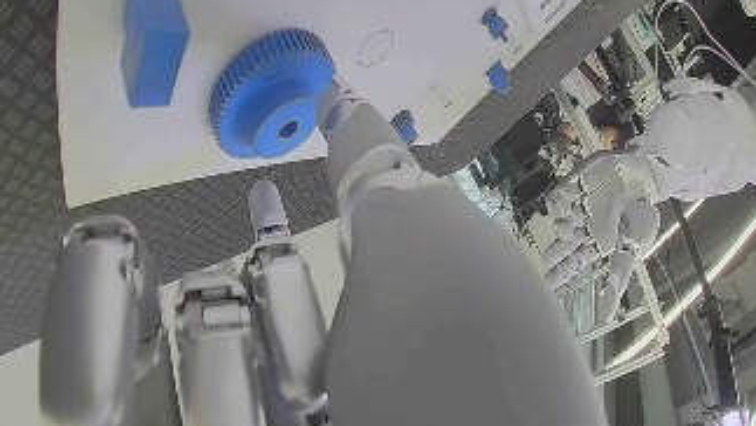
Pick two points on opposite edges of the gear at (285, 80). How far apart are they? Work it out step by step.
Actual span: about 5.6 cm
Edge pixels: (220, 147), (322, 44)
Span in the image = sqrt((322 - 220)^2 + (147 - 44)^2) = 145 px
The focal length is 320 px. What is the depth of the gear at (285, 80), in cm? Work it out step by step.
Depth = focal length * actual span / span in the image = 320 * 5.6 / 145 = 12.4 cm
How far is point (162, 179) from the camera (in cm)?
13.8
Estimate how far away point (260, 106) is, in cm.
11.9
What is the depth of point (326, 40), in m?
0.14
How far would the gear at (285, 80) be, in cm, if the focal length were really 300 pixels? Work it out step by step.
Depth = focal length * actual span / span in the image = 300 * 5.6 / 145 = 11.6 cm
